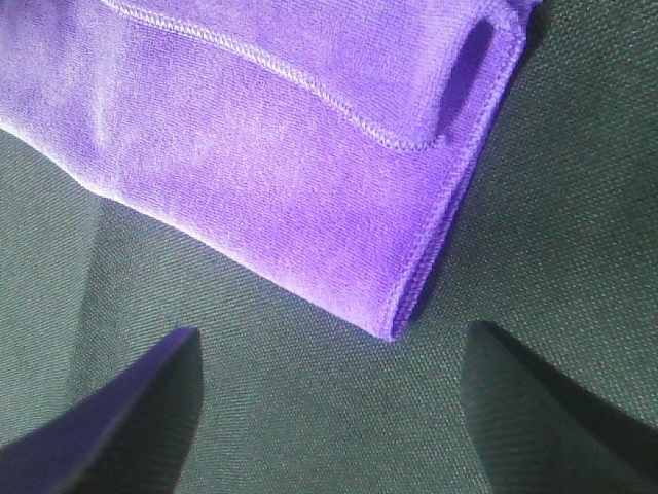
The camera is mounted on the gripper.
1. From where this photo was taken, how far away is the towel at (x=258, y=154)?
8.6 in
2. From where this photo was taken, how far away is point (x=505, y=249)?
7.7 in
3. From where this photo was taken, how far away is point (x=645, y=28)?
6.4 in
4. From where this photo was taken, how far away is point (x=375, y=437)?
9.4 in
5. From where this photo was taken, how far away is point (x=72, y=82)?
9.9 in
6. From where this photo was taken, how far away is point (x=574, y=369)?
7.7 in
